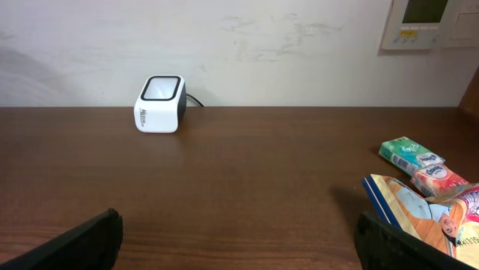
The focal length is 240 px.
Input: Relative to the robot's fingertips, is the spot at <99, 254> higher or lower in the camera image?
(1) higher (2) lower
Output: 2
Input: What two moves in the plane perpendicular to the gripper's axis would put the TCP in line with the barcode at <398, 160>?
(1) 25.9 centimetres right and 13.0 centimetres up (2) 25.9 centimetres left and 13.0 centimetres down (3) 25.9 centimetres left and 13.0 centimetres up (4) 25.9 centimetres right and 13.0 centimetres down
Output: 4
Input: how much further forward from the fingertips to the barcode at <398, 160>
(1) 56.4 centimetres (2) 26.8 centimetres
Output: 2
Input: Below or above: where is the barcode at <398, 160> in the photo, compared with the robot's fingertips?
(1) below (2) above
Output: 2
